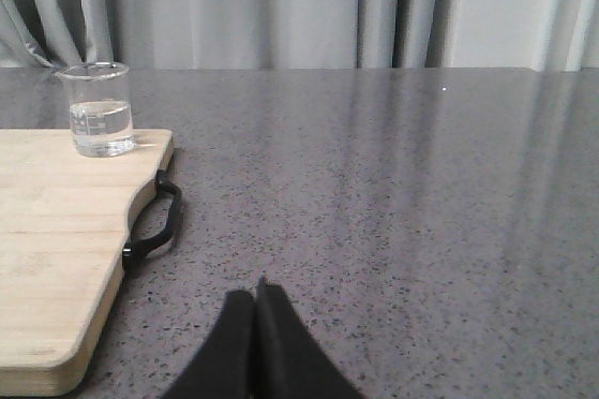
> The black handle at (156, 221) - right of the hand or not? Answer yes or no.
no
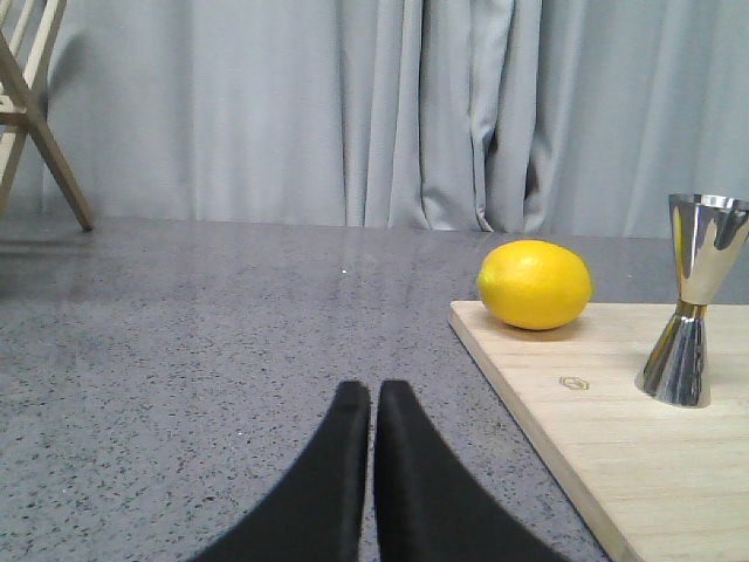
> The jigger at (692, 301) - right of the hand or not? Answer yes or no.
yes
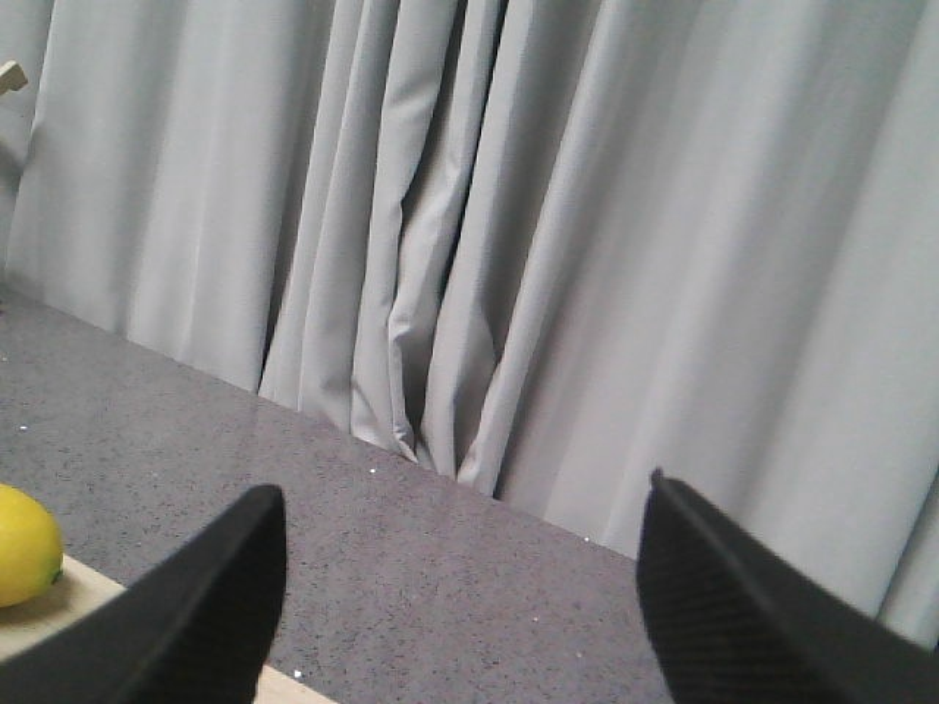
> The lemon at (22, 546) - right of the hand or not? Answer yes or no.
no
